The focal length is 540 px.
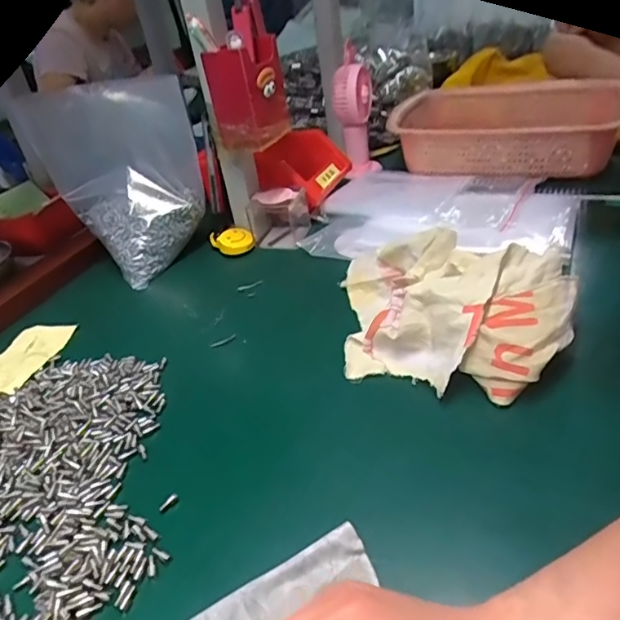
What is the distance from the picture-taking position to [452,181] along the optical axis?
65.0 cm

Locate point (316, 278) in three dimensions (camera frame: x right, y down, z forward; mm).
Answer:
(6, -33, 567)

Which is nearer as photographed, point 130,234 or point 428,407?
point 428,407

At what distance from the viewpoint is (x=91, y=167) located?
0.61m

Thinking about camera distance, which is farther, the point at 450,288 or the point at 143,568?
the point at 450,288

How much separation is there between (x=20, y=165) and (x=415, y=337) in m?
0.64

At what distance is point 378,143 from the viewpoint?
907 mm

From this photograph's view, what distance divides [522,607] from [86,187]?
615 millimetres

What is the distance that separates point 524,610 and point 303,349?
0.958 feet

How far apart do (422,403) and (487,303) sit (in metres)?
0.09

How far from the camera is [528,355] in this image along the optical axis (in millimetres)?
374

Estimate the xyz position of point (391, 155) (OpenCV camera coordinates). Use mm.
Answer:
(133, -251, 875)

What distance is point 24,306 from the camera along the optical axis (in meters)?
0.59

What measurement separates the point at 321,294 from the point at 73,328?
25.9cm

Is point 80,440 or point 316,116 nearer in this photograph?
point 80,440

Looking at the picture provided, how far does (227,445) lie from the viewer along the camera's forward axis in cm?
40.0

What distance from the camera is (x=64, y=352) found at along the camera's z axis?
20.65 inches

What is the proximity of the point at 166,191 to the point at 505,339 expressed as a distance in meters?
0.42

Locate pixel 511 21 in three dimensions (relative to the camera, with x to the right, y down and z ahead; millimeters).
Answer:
(562, -807, 1508)

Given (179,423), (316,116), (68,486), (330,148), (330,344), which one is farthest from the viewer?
(316,116)

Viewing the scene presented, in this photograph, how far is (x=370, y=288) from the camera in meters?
0.52

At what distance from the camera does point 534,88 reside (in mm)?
835

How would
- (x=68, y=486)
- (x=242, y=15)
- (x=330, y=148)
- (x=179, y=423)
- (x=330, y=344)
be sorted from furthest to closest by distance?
(x=330, y=148), (x=242, y=15), (x=330, y=344), (x=179, y=423), (x=68, y=486)
